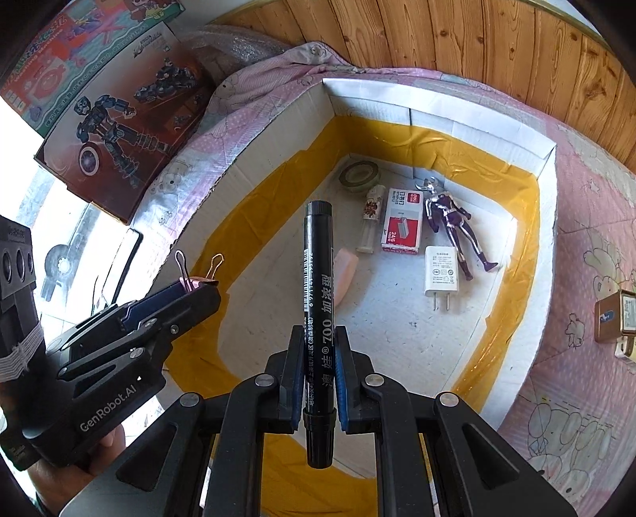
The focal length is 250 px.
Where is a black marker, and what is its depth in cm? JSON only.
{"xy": [318, 413], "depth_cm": 9.8}
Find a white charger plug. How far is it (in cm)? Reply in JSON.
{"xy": [440, 277], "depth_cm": 19.1}
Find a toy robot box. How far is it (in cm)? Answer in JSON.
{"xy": [133, 115], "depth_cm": 35.7}
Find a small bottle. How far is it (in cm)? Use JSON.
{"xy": [372, 212], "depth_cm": 24.6}
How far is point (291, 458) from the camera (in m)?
0.15
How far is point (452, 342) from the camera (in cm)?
18.8
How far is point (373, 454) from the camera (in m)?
0.17
